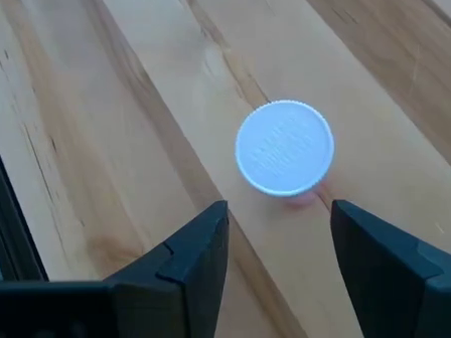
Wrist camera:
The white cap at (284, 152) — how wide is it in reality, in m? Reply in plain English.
The white cap at (284, 152) measures 0.027 m across.
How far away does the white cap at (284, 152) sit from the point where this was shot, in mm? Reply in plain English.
Along the camera's viewing axis, the white cap at (284, 152) is 91 mm out.
